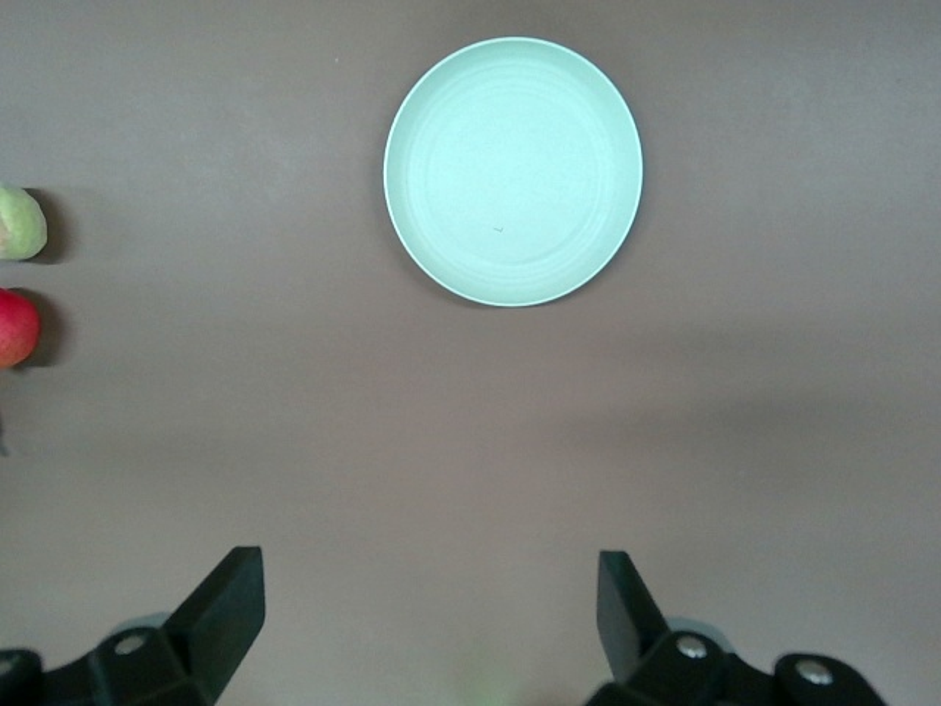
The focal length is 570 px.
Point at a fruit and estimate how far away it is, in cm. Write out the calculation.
Pixel: (18, 312)
Edges: (19, 294), (19, 361)
Size in pixels = 361 - 294 = 67 px
True size: about 6.2 cm
Distance = focal length * true size / size in pixels = 570 * 6.2 / 67 = 52.7 cm
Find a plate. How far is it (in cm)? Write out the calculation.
Pixel: (515, 165)
Edges: (513, 37), (513, 305)
Size in pixels = 305 - 37 = 268 px
True size: about 23.1 cm
Distance = focal length * true size / size in pixels = 570 * 23.1 / 268 = 49.1 cm
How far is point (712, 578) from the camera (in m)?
0.606
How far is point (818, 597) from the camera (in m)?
0.609
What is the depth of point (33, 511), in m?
0.605
